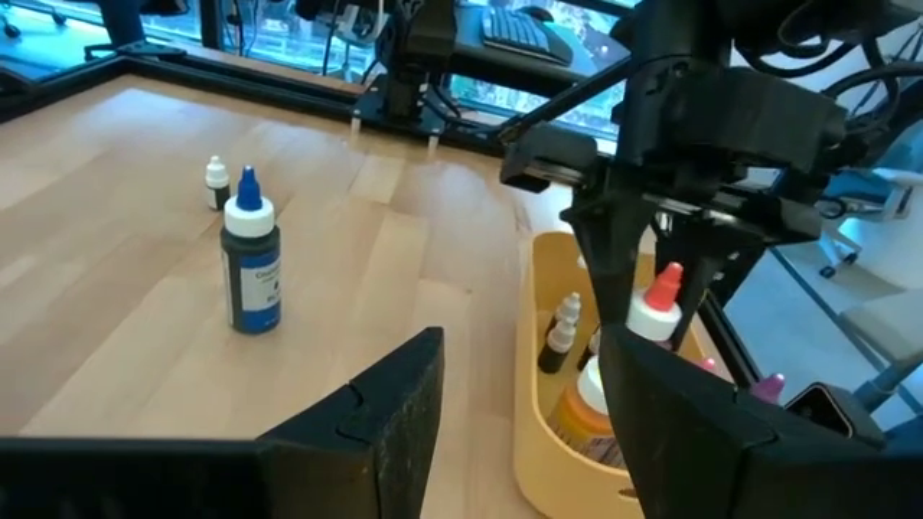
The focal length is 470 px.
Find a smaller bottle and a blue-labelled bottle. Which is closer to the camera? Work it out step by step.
Smaller bottle: pixel (558, 339), depth ≈ 34.7 cm
Blue-labelled bottle: pixel (251, 247), depth ≈ 28.3 cm
Comparison: 28.3 < 34.7
Answer: blue-labelled bottle
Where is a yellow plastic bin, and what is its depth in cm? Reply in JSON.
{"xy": [574, 489], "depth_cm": 23.5}
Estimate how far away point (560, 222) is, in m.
0.568
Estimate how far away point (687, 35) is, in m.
0.253
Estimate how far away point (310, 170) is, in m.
0.526
